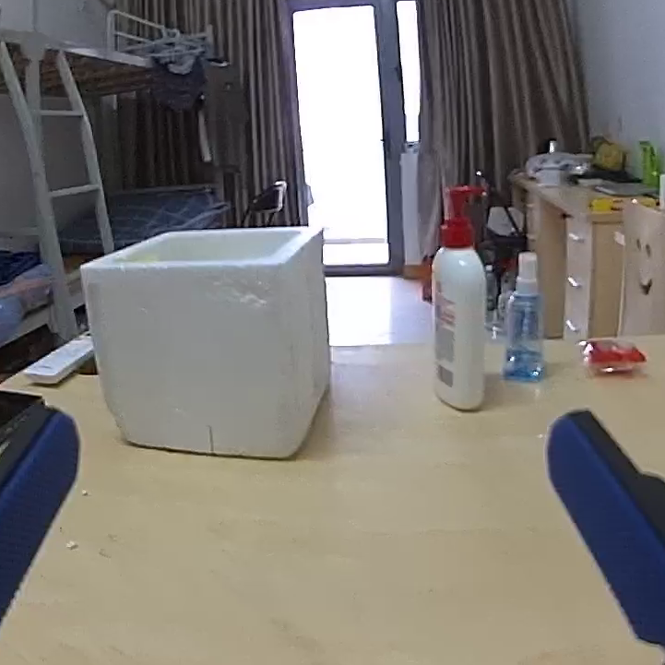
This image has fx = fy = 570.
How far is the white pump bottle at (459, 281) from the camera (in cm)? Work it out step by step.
Physical size ≈ 19.3 cm
Endpoints: (459, 186), (459, 408)
Size in the image = 408 - 186 = 222 px
Distance = focal length × physical size / size in the image = 570 × 19.3 / 222 = 49.6 cm
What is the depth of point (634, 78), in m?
2.345
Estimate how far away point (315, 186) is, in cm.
396.1
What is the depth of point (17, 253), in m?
1.922
